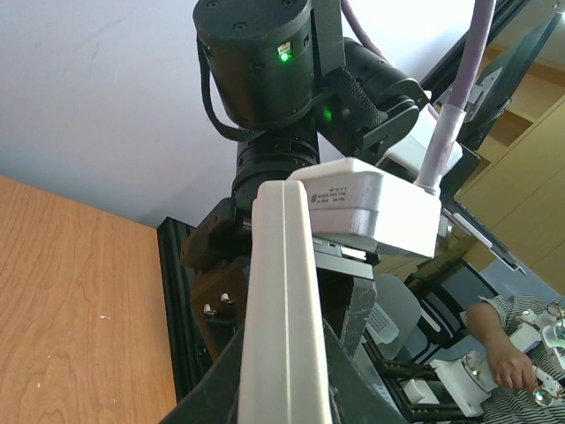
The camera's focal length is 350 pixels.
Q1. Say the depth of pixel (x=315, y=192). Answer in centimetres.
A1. Close to 13.8 cm.

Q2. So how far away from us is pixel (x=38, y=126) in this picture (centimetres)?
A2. The depth is 53.2 cm.

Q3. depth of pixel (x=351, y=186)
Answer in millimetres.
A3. The camera is 120 mm from pixel (x=351, y=186).

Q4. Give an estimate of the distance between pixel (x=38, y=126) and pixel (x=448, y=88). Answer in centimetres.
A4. About 74.7 cm apart.

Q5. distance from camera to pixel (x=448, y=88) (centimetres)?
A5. Looks like 69.8 cm.

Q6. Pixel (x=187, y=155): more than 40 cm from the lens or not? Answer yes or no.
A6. Yes.

